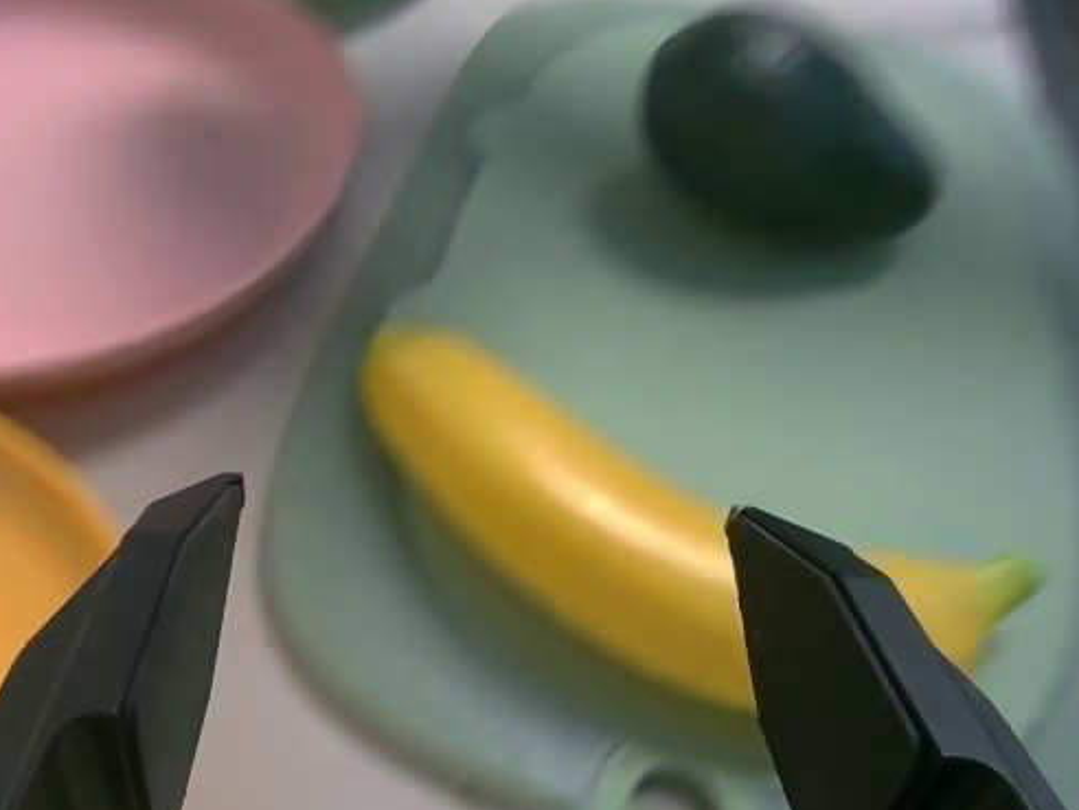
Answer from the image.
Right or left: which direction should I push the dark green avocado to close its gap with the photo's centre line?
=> left
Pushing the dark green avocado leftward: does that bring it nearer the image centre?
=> yes
